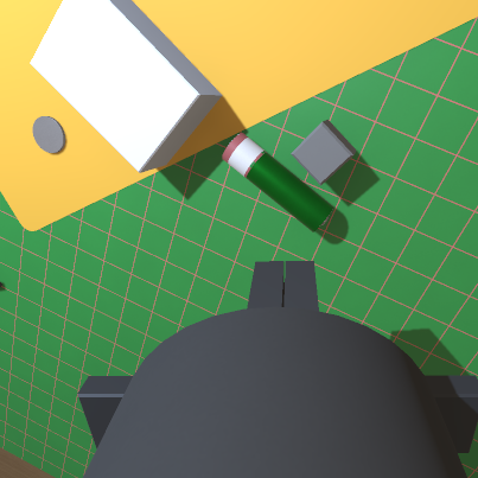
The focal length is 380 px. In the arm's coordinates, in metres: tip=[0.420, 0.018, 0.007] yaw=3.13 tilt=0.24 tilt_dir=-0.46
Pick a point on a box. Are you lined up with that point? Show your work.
Box: at (122, 74)
Spot straight below the gripper: (313, 224)
Offset right in the picture ≈ -0.095 m
Offset up in the picture ≈ 0.077 m
Picture right, in the arm's axes = (cos(yaw), sin(yaw)) = (cos(3.13), sin(3.13)) = (-1.000, 0.012)
Picture up, in the arm's axes = (-sin(yaw), cos(yaw)) = (-0.012, -1.000)
Move = offset right × picture right + offset up × picture up = -0.095 × (-1.000, 0.012) + 0.077 × (-0.012, -1.000) = (0.094, -0.078) m
Goal = tip + move = (0.420, 0.018) + (0.094, -0.078) = (0.514, -0.060) m
Length of the move = √(0.094² + (-0.078)²) = 0.122 m
Lined up (within 0.02 m)? 0.122 ≥ 0.02, so no
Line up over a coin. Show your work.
Coin: at (49, 134)
Spot straight below the gripper: (313, 224)
Offset right in the picture ≈ -0.174 m
Offset up in the picture ≈ 0.045 m
Picture right, in the arm's axes = (cos(yaw), sin(yaw)) = (cos(3.13), sin(3.13)) = (-1.000, 0.012)
Picture up, in the arm's axes = (-sin(yaw), cos(yaw)) = (-0.012, -1.000)
Move = offset right × picture right + offset up × picture up = -0.174 × (-1.000, 0.012) + 0.045 × (-0.012, -1.000) = (0.173, -0.047) m
Goal = tip + move = (0.420, 0.018) + (0.173, -0.047) = (0.593, -0.029) m
Length of the move = √(0.173² + (-0.047)²) = 0.179 m
Lined up already (within 0.02 m)? 0.179 ≥ 0.02, so no
